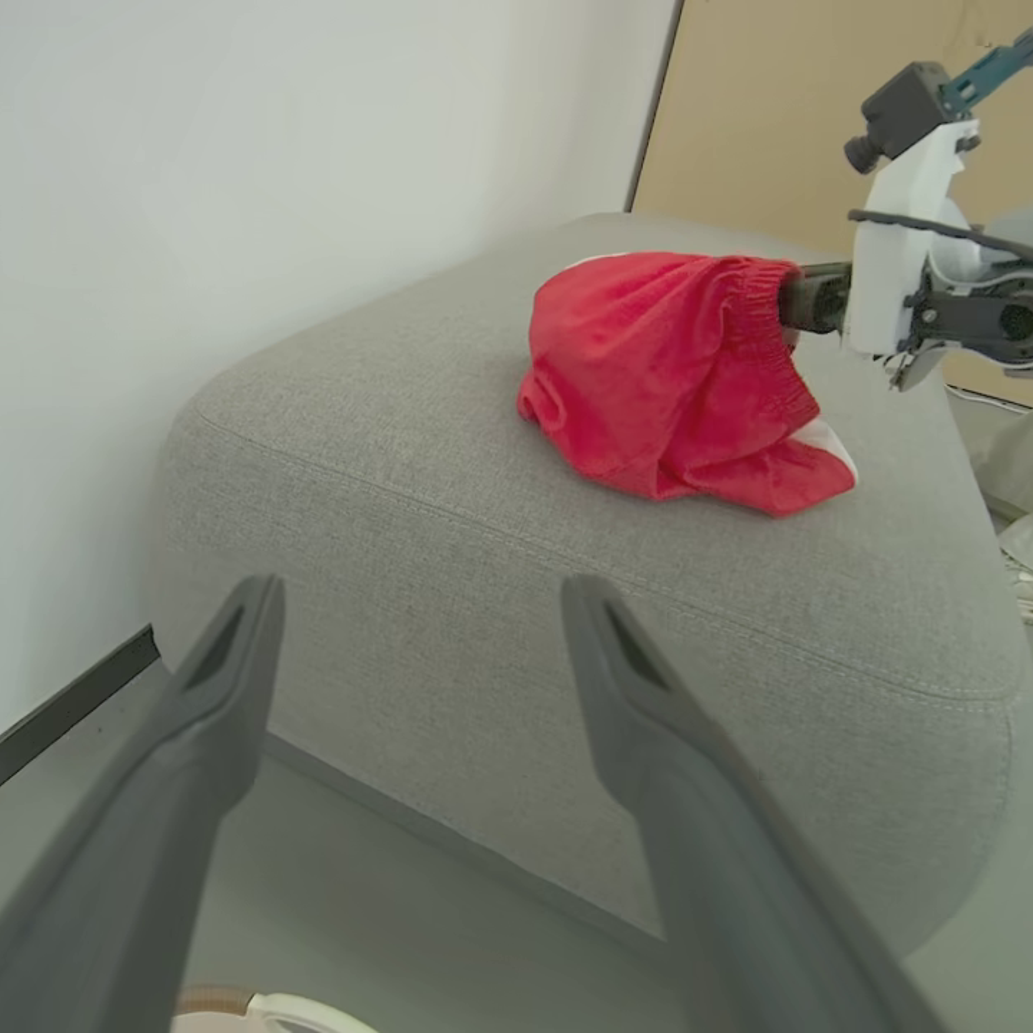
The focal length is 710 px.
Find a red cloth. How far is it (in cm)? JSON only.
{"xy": [670, 403], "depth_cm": 36.1}
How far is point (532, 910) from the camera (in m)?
0.539
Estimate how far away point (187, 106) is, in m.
0.496
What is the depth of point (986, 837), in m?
0.332
